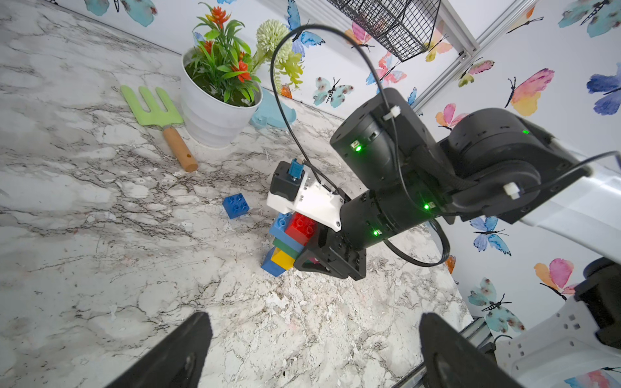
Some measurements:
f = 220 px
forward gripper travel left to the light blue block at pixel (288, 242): 0.161 meters.
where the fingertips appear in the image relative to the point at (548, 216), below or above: Below.
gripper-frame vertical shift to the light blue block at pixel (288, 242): 0.084 meters down.
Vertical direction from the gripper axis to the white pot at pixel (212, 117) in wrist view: Up.
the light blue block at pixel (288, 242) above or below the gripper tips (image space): Above.
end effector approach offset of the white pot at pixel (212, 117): 0.307 meters.
